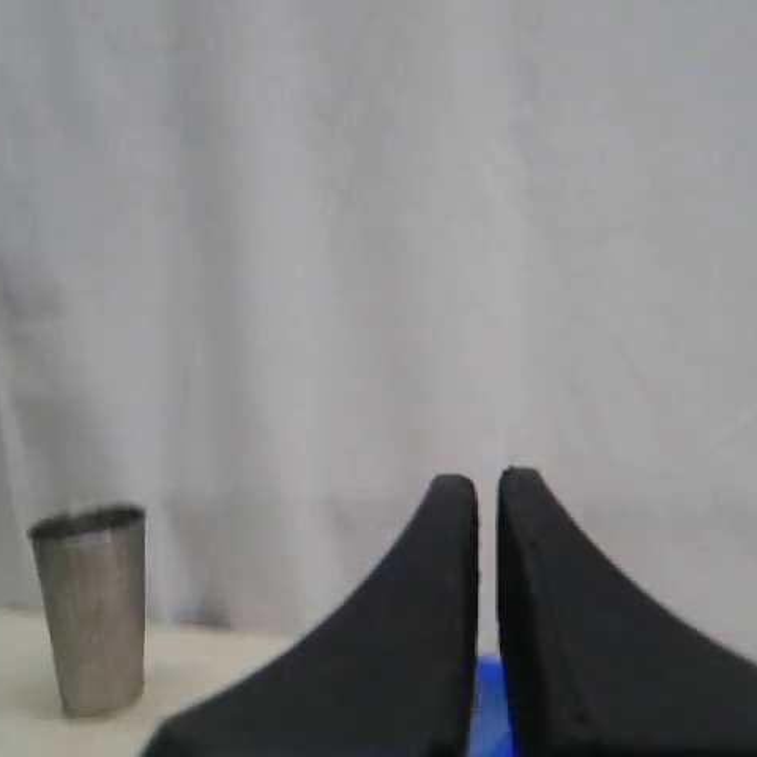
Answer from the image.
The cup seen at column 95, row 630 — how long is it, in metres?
0.174m.
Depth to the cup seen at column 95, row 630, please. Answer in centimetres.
64.7cm.
